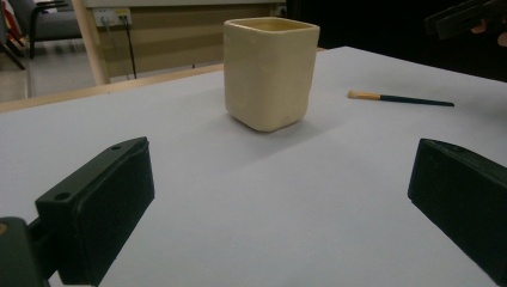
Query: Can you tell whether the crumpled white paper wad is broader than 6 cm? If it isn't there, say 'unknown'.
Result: unknown
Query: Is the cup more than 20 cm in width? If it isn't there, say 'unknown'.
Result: no
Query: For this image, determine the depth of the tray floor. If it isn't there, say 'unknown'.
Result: unknown
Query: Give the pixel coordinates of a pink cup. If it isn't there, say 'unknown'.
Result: unknown
